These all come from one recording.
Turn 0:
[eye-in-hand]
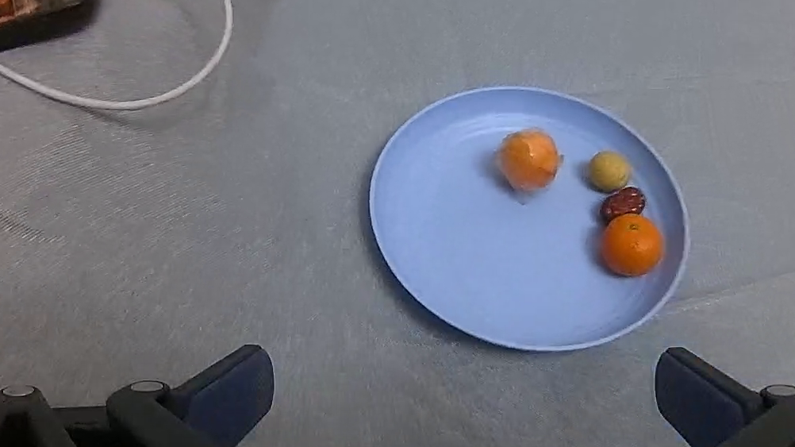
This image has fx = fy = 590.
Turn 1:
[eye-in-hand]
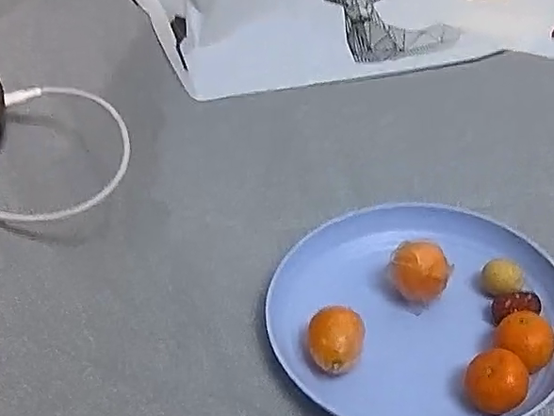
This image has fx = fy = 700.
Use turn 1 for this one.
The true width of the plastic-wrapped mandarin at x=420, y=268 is 3.9 centimetres.
